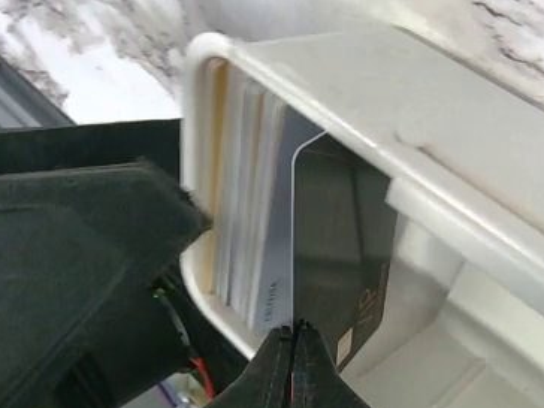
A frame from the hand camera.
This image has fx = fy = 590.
Q1. What's the distance from my viewpoint to the spot at (78,389)? Report lengths in m. Roughly is fine.
A1. 0.30

Q2. Does the single dark card seen at (341,259) or the spot at (33,238) sit farther from the camera?
A2. single dark card seen at (341,259)

Q3. nearer the camera? the spot at (278,402) or the spot at (295,354)
A3. spot at (278,402)

